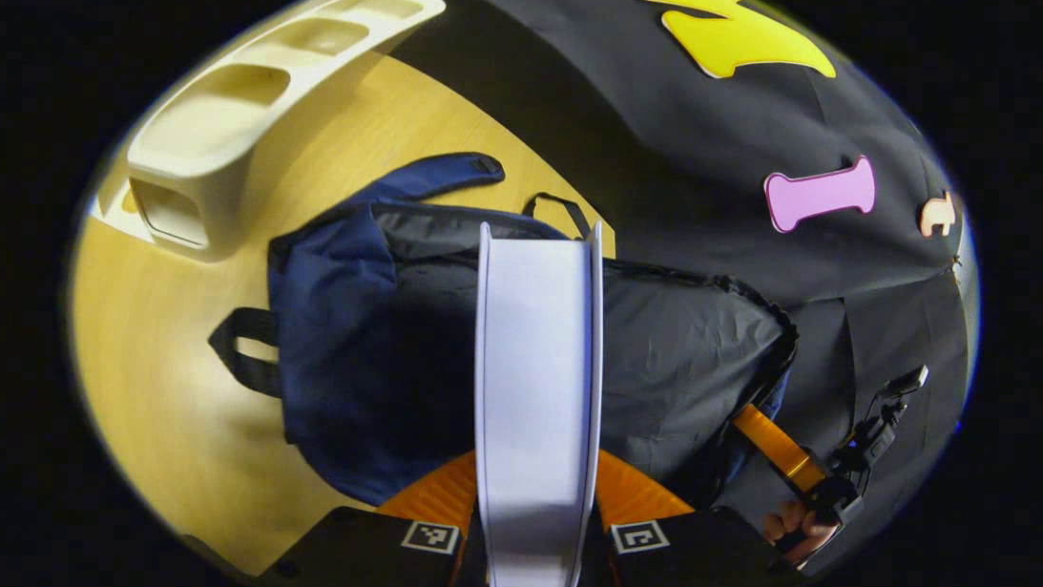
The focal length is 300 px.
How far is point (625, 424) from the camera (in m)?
0.194
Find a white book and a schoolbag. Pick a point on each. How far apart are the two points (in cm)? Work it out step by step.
White book: at (538, 405), depth ≈ 9.7 cm
Schoolbag: at (350, 357), depth ≈ 17.6 cm
Difference across the image ≈ 12.8 cm
Depth difference = 17.6 - 9.7 = 7.9 cm
Straight-line distance = √(difference across the image² + depth difference²) = √(12.8² + 7.9²) = 15.0 cm
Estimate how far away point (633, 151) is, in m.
0.372
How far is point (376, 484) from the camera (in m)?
0.164
